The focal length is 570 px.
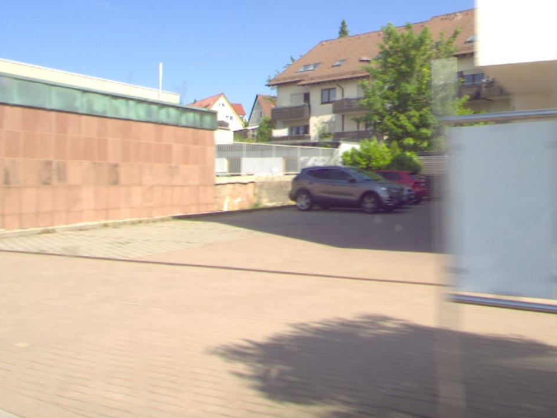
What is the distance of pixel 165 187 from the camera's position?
710 inches

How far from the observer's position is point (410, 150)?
33.3 metres

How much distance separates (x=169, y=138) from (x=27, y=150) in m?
4.66

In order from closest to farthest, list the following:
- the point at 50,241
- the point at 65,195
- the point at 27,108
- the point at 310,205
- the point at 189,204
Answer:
the point at 50,241
the point at 27,108
the point at 65,195
the point at 189,204
the point at 310,205

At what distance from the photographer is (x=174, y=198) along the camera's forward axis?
18.3 m

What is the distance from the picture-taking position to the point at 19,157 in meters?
14.0

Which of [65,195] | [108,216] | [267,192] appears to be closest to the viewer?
[65,195]

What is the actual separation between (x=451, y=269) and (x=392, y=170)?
19.1 metres

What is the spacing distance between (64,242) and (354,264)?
634 centimetres

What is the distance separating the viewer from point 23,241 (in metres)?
12.5

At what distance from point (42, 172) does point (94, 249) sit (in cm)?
454

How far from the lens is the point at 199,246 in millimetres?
11235

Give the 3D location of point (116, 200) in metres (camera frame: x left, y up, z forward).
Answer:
(4.32, 0.25, 16.51)

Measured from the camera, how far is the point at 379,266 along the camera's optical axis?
862 cm

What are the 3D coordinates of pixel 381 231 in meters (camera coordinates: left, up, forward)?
(-2.52, -0.52, 13.86)

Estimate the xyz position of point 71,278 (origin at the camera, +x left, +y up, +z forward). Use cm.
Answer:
(271, -86, 822)

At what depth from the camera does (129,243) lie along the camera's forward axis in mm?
11997

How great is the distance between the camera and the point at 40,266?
9303mm

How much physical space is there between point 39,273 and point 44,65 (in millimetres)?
30783

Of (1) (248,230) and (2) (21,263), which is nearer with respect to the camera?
(2) (21,263)

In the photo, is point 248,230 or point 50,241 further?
point 248,230

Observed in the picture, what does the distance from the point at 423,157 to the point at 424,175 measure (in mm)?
883

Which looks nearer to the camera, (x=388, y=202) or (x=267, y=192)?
(x=388, y=202)
